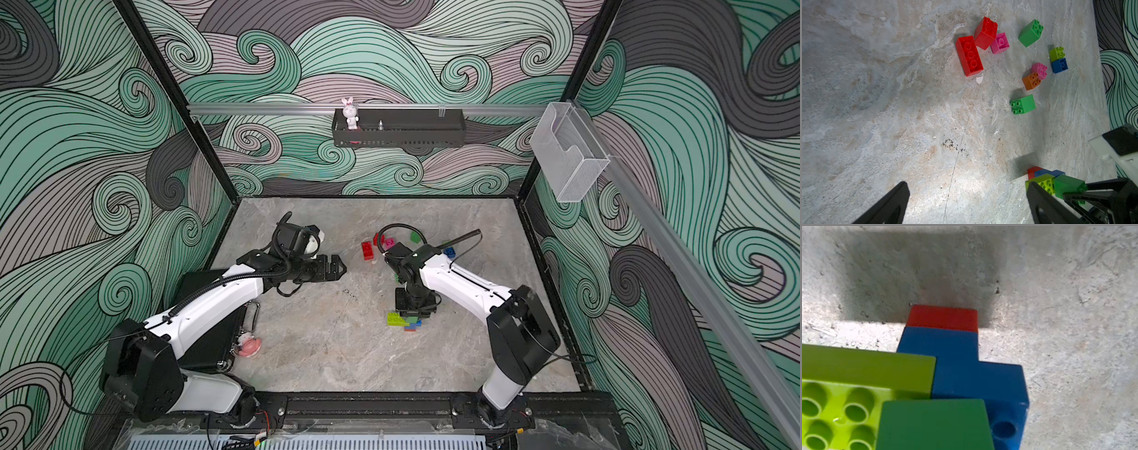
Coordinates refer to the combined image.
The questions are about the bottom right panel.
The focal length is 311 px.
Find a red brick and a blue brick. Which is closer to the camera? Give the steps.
Red brick: pixel (941, 318), depth ≈ 14.3 cm
Blue brick: pixel (978, 376), depth ≈ 10.8 cm
Comparison: 10.8 < 14.3
Closer: blue brick
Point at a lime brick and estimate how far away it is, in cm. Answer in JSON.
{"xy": [833, 386], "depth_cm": 10.1}
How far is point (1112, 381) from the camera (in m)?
0.168
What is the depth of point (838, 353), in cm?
11.0
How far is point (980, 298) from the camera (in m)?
0.149
